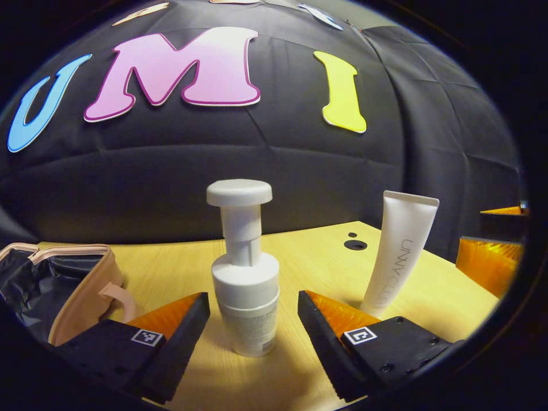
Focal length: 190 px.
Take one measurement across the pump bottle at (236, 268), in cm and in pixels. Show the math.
True span ≈ 4.1 cm
Edge pixels: (211, 270), (279, 265)
Span in pixels = sqrt((279 - 211)^2 + (270 - 265)^2) = 68 px
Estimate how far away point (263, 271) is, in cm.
10.4
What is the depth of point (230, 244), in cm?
10.2
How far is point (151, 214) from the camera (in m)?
0.365
